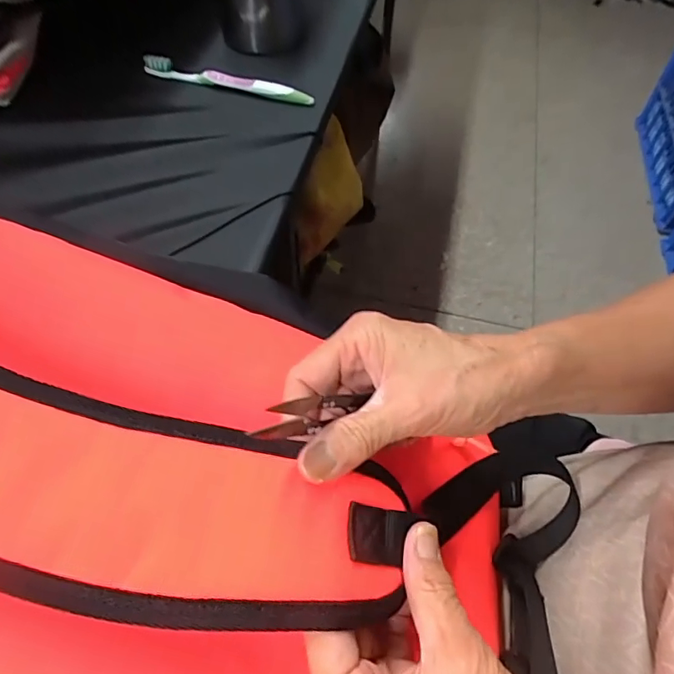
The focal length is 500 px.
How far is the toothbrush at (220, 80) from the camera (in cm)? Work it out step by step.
Edge pixels: (144, 63), (314, 102)
Real size parallel to the image plane ≈ 18.6 cm
Size in the image = √((314 - 144)² + (102 - 63)²) = 174 px
Depth = focal length · real size / size in the image = 500 · 18.6 / 174 = 53.4 cm
